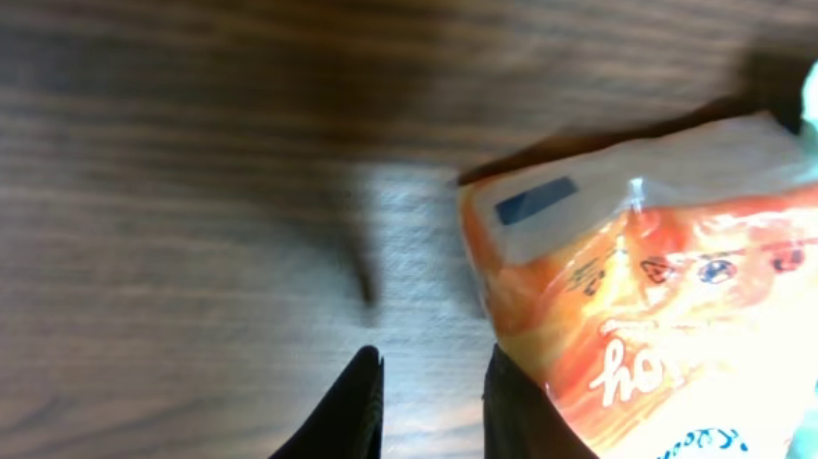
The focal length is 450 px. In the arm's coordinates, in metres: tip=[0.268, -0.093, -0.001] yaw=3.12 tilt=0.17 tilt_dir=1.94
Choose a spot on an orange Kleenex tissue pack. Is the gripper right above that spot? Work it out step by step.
Orange Kleenex tissue pack: at (668, 249)
Where the gripper would land: (420, 328)
Error right in the image ≈ 0.040 m
Error up in the image ≈ 0.035 m
Image right, in the arm's axes = (cos(yaw), sin(yaw)) = (cos(3.12), sin(3.12)) = (-1.000, 0.022)
Image up, in the arm's axes = (-sin(yaw), cos(yaw)) = (-0.022, -1.000)
Move = error right × image right + error up × image up = 0.040 × (-1.000, 0.022) + 0.035 × (-0.022, -1.000) = (-0.041, -0.034) m
Goal = tip + move = (0.268, -0.093) + (-0.041, -0.034) = (0.227, -0.127) m
Length of the move = √((-0.041)² + (-0.034)²) = 0.053 m
Lined up (within 0.02 m)? 0.053 ≥ 0.02, so no
